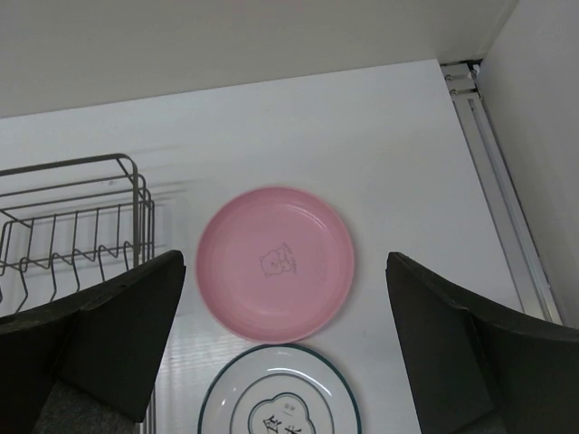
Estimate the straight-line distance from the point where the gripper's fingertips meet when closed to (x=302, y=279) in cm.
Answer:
31.1

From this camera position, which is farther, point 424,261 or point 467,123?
point 467,123

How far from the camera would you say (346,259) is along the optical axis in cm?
44.7

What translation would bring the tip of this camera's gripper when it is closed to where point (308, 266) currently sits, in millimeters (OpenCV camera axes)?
(19, 48, 309)

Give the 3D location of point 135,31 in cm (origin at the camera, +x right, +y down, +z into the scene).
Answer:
(-20.9, -23.7, 45.3)

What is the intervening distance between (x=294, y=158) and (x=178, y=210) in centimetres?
18.0

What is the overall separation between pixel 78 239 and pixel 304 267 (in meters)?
0.319

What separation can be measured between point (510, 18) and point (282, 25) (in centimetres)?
32.6

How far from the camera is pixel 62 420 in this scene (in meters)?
0.076

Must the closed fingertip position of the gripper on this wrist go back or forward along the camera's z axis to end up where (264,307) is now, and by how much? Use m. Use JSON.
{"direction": "forward", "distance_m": 0.295}

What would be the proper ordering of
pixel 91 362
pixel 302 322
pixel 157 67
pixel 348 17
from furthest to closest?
pixel 157 67, pixel 348 17, pixel 302 322, pixel 91 362

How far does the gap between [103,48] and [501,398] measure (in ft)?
1.855

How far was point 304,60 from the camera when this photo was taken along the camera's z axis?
536 mm

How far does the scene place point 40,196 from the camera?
51.8cm

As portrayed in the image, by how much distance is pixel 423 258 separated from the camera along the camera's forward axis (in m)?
0.458

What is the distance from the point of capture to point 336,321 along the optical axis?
0.436 m

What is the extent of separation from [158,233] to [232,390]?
0.742ft

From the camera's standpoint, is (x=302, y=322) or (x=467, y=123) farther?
(x=467, y=123)

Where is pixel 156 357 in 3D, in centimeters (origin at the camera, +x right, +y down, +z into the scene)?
(-4.9, 4.9, 12.2)

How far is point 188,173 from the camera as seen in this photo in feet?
1.704

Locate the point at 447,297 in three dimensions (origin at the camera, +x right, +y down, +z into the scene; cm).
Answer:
(3.9, 2.2, 9.3)

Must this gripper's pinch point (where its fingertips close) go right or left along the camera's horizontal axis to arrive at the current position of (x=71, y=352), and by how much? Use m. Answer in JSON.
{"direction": "left", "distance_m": 0.043}

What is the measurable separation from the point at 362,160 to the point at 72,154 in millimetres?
440

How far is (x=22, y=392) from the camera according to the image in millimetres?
64

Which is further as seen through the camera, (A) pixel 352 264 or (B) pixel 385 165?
(B) pixel 385 165

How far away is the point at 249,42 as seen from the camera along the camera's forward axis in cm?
49.2

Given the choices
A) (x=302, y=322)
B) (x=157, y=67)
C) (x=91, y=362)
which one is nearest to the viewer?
(x=91, y=362)
